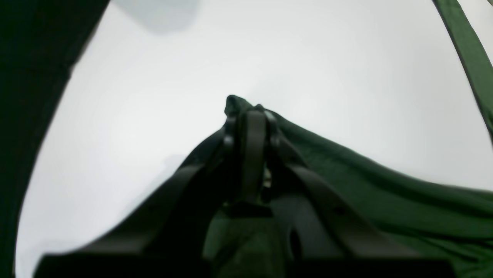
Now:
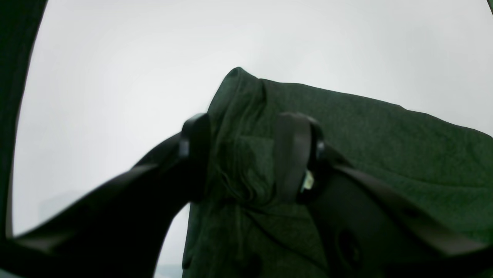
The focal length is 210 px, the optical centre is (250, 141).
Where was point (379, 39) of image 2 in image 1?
[351, 123]
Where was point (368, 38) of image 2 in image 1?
[341, 123]
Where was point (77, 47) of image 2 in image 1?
[77, 142]
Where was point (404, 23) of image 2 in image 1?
[372, 109]
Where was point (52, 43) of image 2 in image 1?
[54, 140]
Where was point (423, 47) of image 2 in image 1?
[391, 128]
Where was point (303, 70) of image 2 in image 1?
hidden
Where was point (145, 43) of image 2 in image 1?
[141, 137]
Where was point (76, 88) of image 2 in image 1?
[70, 181]
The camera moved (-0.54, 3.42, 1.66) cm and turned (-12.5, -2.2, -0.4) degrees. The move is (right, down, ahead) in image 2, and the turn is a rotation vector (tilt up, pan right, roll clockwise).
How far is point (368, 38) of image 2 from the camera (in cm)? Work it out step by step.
Match in image 1: (341, 123)
Lens distortion: small
Without the rotation = (341, 123) rotated by (12.5, 2.2, 0.4) degrees = (355, 75)
Disparity in y = 75 - 38 = 37 px
Pixels from centre = 75 - 141 = -66 px
Depth = (focal length × move down - pixels from centre × move ahead) / disparity = (210 × 3.42 - (-66) × 1.66) / 37 = (718.2 - (-109.56)) / 37 = 827.76 / 37 = 22.4 cm
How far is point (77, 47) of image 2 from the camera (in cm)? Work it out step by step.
Match in image 1: (77, 142)
Lens distortion: small
Without the rotation = (77, 142) rotated by (12.5, 2.2, 0.4) degrees = (86, 95)
Disparity in y = 95 - 47 = 48 px
Pixels from centre = 95 - 141 = -46 px
Depth = (focal length × move down - pixels from centre × move ahead) / disparity = (210 × 3.42 - (-46) × 1.66) / 48 = (718.2 - (-76.36)) / 48 = 794.56 / 48 = 16.6 cm
